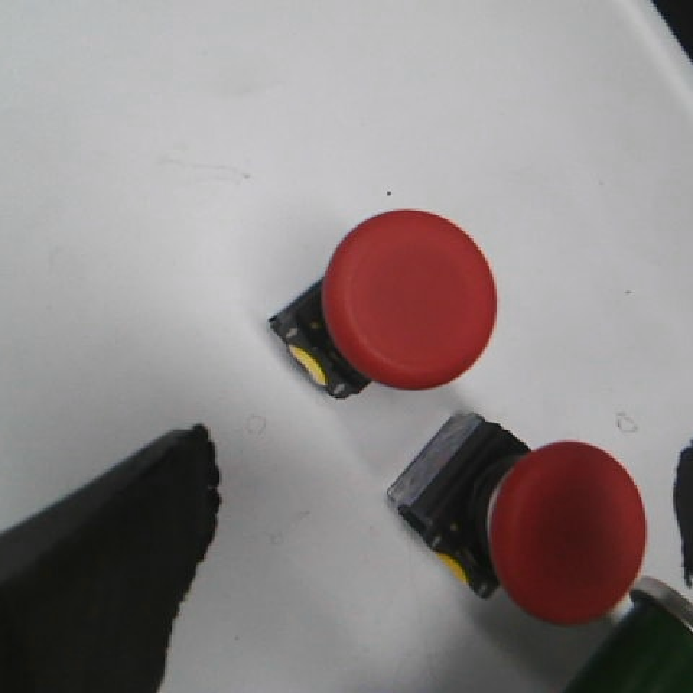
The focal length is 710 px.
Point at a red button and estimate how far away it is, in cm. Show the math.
Position in the image: (407, 288)
Opposite edges: (409, 211), (409, 389)
Apparent size = 389 - 211 = 178 px
Real size ~ 3.8 cm
Depth = focal length * real size / apparent size = 710 * 3.8 / 178 = 15.2 cm
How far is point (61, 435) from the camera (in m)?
0.188
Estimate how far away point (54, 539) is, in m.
0.074
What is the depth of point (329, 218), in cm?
22.1
